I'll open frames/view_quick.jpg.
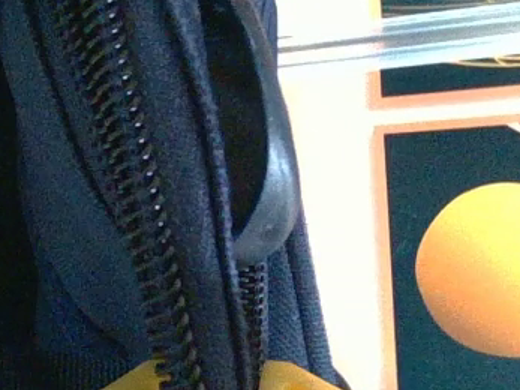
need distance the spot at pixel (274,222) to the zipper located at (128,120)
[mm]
About 26 millimeters.

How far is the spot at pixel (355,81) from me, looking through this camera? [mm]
Around 702 millimeters.

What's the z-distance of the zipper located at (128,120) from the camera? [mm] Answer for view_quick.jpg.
Close to 69 millimeters.

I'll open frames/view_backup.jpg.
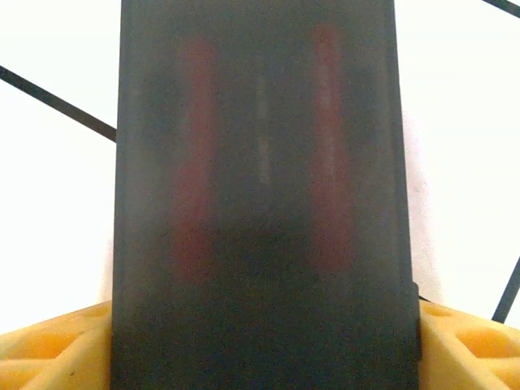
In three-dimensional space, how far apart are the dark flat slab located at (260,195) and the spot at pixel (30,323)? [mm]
Estimated: 81 millimeters.

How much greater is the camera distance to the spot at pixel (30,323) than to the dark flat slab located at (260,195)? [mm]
It's 20 millimeters deeper.

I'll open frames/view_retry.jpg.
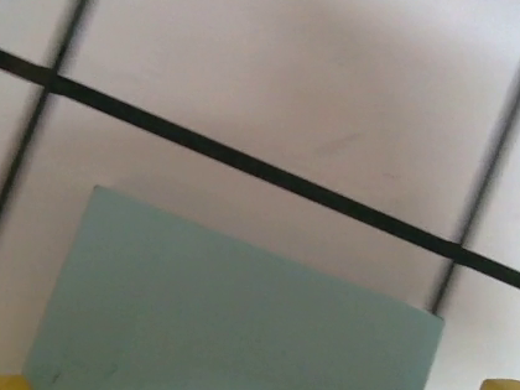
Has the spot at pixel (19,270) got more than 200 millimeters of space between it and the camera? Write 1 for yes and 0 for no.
0

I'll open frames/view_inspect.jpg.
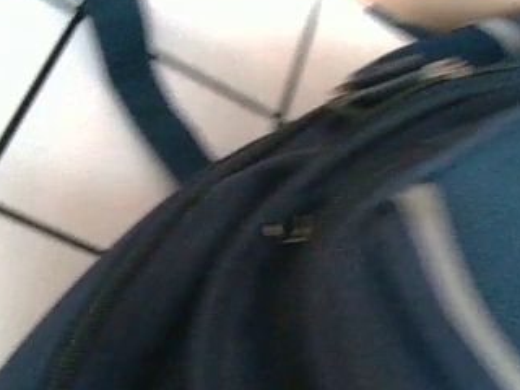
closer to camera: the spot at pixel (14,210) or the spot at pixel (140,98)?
The spot at pixel (14,210) is closer to the camera.

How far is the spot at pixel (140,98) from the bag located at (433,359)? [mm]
Looks like 181 millimeters.

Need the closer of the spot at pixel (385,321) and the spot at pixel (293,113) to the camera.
The spot at pixel (385,321) is the nearer one.

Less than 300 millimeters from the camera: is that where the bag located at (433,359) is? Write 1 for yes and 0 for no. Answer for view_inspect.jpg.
1

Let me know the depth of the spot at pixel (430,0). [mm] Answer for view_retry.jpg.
That's 116 millimeters.

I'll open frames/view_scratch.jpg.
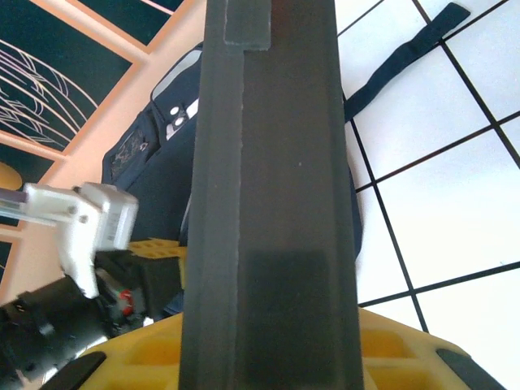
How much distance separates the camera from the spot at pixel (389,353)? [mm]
Depth: 67 millimeters.

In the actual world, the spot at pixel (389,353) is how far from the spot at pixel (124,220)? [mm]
Roughly 209 millimeters.

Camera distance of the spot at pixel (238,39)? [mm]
59 millimeters.

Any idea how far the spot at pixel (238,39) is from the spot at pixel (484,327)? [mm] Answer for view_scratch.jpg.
I'd say 243 millimeters.

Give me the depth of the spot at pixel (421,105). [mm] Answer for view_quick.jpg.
681 millimeters, roughly.

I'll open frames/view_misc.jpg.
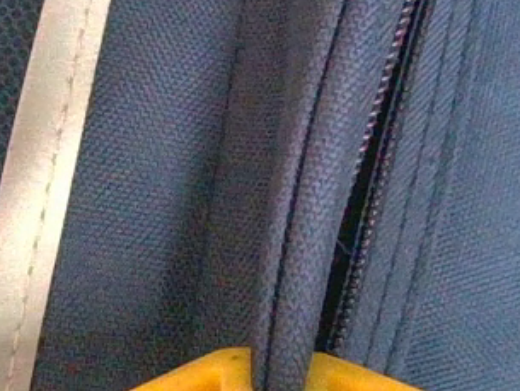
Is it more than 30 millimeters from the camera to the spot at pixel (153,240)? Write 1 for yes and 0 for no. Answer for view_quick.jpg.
1

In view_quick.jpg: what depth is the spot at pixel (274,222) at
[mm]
Roughly 83 millimeters from the viewpoint.

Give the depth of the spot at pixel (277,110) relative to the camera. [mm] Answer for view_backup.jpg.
Maybe 76 millimeters.

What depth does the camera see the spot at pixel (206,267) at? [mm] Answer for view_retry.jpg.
Roughly 93 millimeters from the viewpoint.

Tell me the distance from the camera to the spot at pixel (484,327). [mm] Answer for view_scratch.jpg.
210 millimeters or so.

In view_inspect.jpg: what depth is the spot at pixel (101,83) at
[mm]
276 millimeters or so.

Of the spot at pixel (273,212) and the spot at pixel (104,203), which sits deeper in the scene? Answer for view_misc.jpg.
That would be the spot at pixel (104,203).

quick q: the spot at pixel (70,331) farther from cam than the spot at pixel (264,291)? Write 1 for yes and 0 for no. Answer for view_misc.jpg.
1

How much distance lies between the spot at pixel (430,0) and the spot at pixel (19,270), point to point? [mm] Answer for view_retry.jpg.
About 109 millimeters.

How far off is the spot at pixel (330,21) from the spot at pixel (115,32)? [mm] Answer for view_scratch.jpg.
My estimate is 532 millimeters.

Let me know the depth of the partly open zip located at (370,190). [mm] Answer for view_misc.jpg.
Looks like 98 millimeters.

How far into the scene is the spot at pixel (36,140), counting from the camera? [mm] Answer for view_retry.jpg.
It's 101 millimeters away.

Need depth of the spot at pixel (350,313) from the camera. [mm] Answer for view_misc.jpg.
I'd say 99 millimeters.

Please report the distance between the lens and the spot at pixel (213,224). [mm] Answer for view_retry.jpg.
About 107 millimeters from the camera.

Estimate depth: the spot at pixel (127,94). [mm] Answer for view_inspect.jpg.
It's 278 millimeters away.

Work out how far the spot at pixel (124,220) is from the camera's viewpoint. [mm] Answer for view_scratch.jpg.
Estimated at 233 millimeters.

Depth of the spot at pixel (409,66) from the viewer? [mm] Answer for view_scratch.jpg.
I'd say 305 millimeters.

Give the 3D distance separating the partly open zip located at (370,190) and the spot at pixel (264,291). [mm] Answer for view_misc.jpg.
It's about 26 millimeters.

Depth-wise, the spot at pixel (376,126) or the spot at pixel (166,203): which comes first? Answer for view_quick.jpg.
It's the spot at pixel (166,203).

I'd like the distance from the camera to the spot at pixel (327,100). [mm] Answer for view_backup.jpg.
It's about 77 millimeters away.

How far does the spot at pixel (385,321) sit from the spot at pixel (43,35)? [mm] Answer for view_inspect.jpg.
It comes to 197 millimeters.

